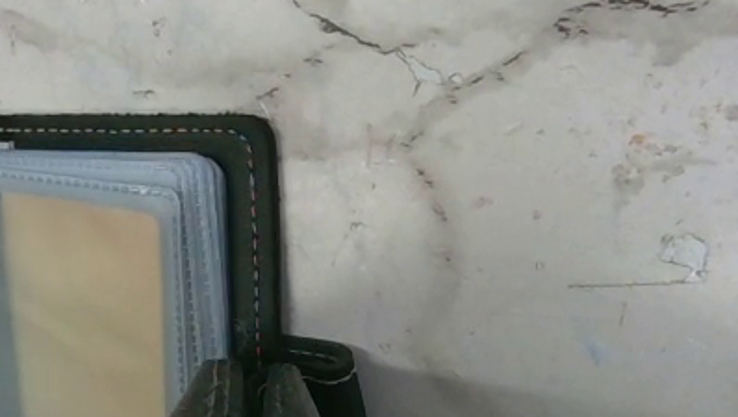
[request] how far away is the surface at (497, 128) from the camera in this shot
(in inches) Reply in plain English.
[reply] The surface at (497, 128) appears at a camera distance of 5.2 in.
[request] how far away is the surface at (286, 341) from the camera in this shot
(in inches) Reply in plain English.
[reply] The surface at (286, 341) appears at a camera distance of 5.9 in.
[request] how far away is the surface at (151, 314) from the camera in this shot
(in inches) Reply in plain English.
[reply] The surface at (151, 314) appears at a camera distance of 5.9 in.
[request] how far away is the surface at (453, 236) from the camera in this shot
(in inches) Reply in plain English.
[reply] The surface at (453, 236) appears at a camera distance of 5.4 in.
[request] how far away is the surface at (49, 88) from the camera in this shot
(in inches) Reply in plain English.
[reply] The surface at (49, 88) appears at a camera distance of 6.2 in.
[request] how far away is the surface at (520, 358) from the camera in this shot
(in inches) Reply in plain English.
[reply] The surface at (520, 358) appears at a camera distance of 5.4 in.
